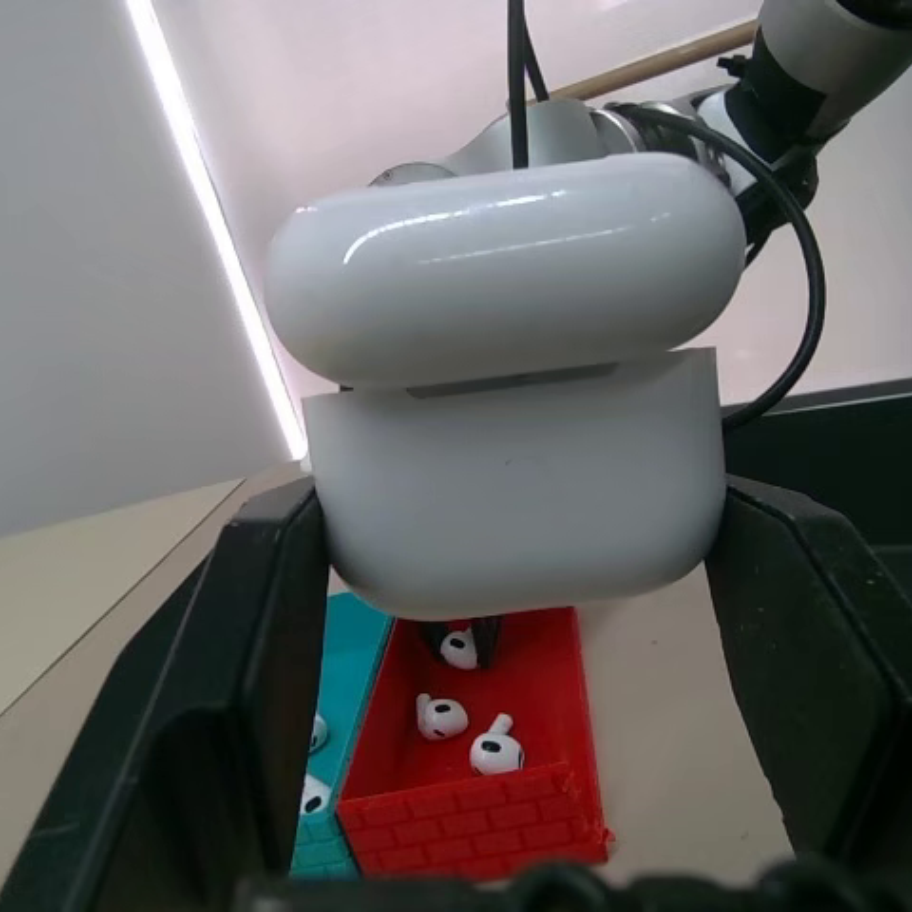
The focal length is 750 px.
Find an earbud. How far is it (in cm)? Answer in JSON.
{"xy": [496, 751], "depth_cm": 25.2}
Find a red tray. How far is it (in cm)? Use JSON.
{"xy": [417, 812], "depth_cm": 21.5}
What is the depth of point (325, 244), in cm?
7.6
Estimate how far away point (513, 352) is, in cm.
8.0
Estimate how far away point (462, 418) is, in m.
0.087
